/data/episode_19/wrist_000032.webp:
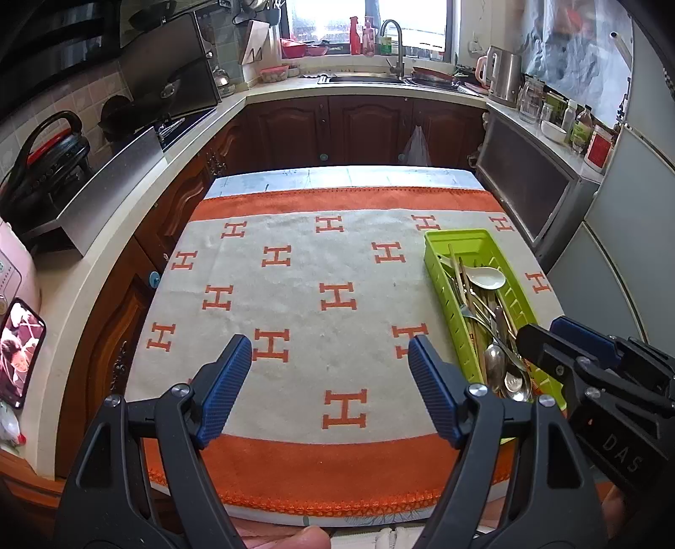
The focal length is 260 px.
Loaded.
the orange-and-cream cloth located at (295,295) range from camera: 34.9 centimeters
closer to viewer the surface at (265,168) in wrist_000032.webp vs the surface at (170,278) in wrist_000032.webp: the surface at (170,278) in wrist_000032.webp
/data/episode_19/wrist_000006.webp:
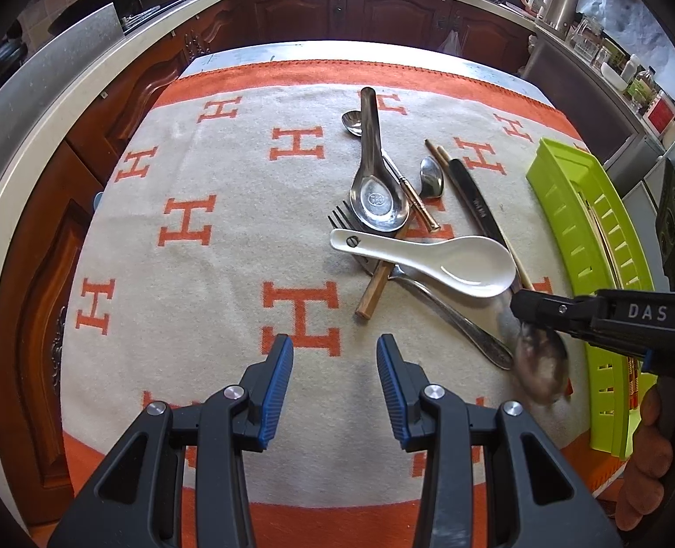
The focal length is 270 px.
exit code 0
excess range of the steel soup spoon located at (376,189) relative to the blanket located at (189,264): 2.7 centimeters
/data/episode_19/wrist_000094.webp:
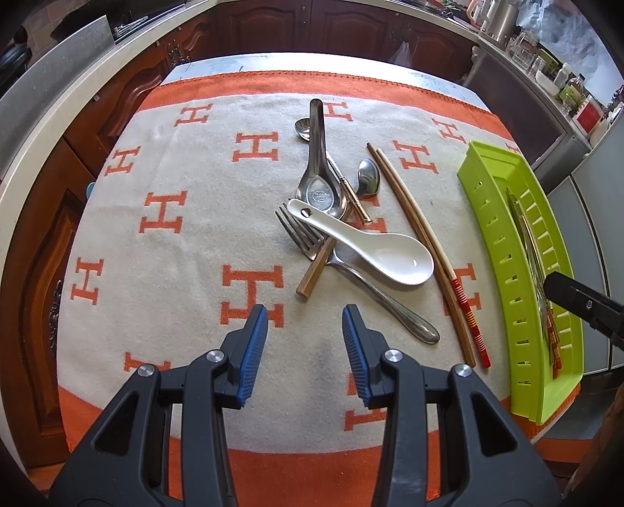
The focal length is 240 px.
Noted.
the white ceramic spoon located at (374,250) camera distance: 18.1 centimeters
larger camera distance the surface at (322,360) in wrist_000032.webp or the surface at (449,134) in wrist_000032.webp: the surface at (449,134) in wrist_000032.webp
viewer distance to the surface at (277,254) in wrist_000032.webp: 40.3 centimeters
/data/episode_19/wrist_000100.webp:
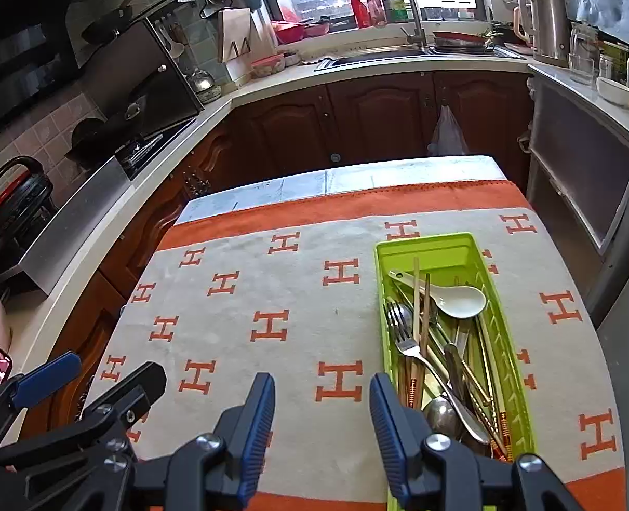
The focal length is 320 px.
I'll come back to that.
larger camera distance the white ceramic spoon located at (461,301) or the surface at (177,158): the surface at (177,158)
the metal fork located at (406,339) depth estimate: 28.3 centimeters
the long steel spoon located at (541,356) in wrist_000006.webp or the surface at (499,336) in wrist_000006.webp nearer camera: the long steel spoon located at (541,356) in wrist_000006.webp
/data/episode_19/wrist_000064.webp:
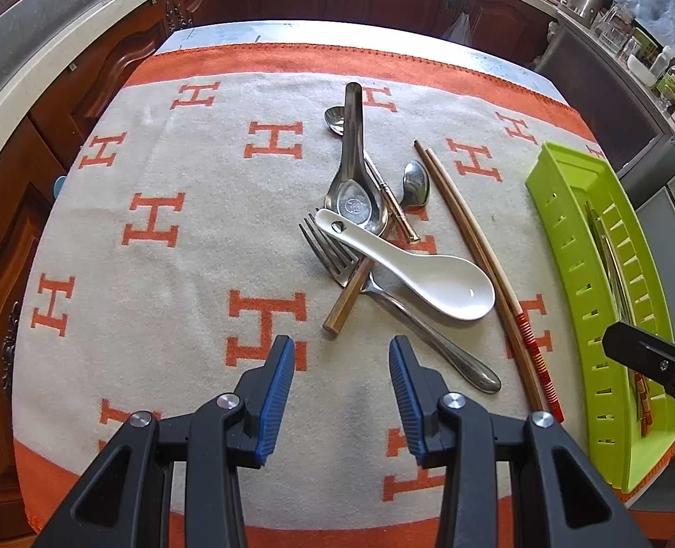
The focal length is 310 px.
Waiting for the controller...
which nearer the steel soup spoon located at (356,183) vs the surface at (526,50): the steel soup spoon located at (356,183)
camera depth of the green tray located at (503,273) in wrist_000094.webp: 16.8 centimeters
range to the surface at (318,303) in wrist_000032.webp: 34.1 centimeters
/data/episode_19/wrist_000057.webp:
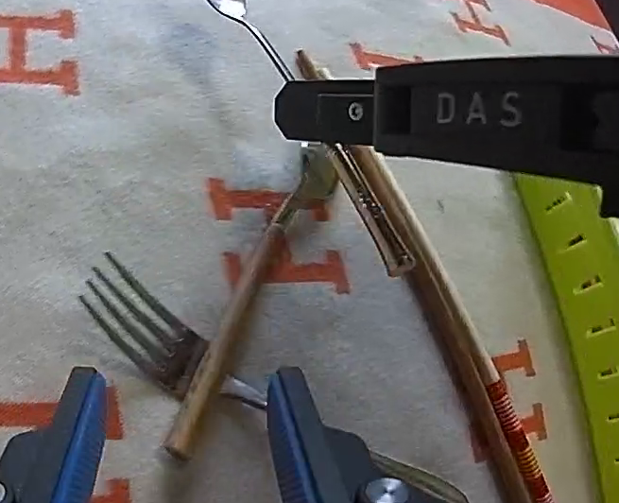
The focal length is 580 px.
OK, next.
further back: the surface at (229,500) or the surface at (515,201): the surface at (515,201)
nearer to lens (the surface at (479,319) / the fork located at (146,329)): the fork located at (146,329)
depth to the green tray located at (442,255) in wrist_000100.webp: 35.2 centimeters
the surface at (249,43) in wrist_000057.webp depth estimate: 23.7 centimeters
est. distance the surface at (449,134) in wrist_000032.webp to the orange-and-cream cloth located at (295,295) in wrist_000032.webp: 109.1 centimeters
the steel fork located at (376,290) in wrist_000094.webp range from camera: 16.7 centimeters
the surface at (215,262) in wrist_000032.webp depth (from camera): 39.6 centimeters
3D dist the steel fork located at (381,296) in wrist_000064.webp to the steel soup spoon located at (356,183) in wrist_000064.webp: 8.4 centimeters
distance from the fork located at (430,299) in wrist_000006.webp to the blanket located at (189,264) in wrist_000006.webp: 16.0 centimeters
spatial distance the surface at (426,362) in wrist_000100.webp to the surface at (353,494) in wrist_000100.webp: 13.3 centimeters
